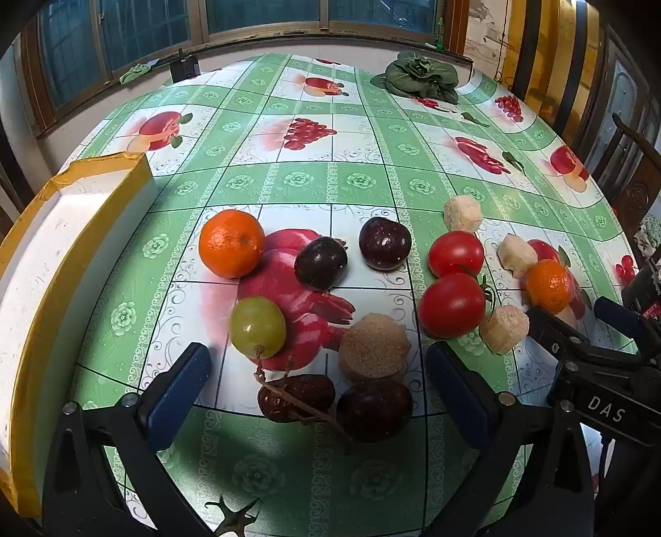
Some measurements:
**Question:** Is the distance from the camera to point (420,286) smaller than the distance from the camera to point (397,413)?
**Answer:** no

**Question:** For this image, determine the depth of point (141,199). Tell me briefly.
**Answer:** That's 6 inches.

**Question:** Would you say point (213,387) sits under 2 inches away from the camera?
**Answer:** no

**Question:** Now determine: point (211,333) or point (374,76), which is farther from the camera? Tell me briefly.
**Answer:** Looks like point (374,76).

**Question:** Compute the norm of the vector from point (211,333) to point (470,326). Tell me briefly.
**Answer:** Best guess: 5 inches.

